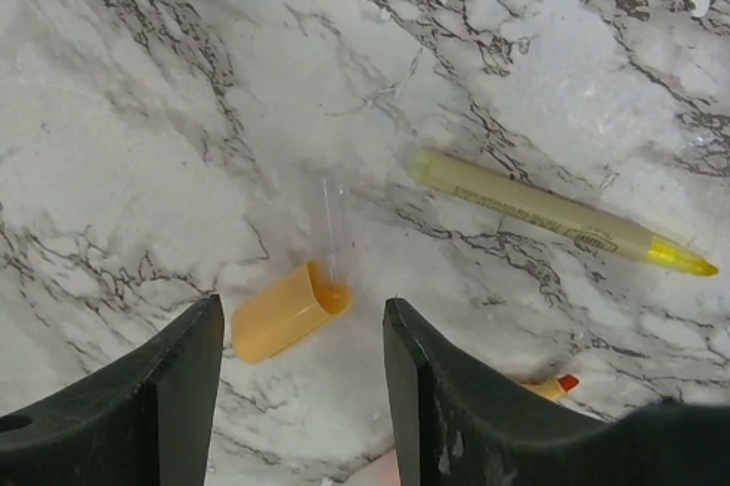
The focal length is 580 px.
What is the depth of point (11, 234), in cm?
22.9
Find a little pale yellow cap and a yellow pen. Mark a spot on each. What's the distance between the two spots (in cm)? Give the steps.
Little pale yellow cap: pixel (300, 303), depth ≈ 19.9 cm
Yellow pen: pixel (612, 234), depth ≈ 18.4 cm
Offset across the image ≈ 10.3 cm
Depth offset = 19.9 - 18.4 = 1.5 cm
Total distance = √(offset across the image² + depth offset²) = √(10.3² + 1.5²) = 10.4 cm
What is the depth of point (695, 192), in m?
0.185
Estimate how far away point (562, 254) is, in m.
0.199
